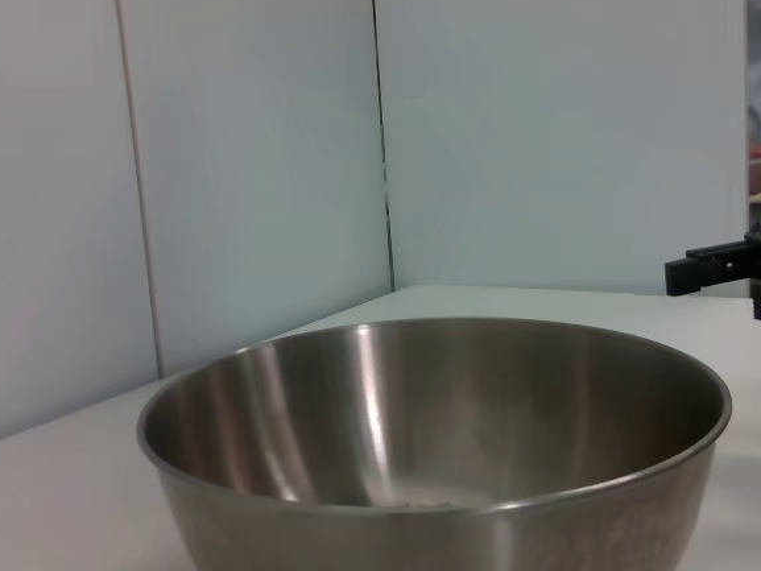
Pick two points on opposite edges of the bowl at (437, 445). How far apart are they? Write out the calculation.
True span ≈ 18.0 cm
Opposite edges: (141, 445), (712, 445)
Apparent span = 712 − 141 = 571 px
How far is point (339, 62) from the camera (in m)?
0.897
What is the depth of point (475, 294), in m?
0.905
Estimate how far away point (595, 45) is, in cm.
82.8
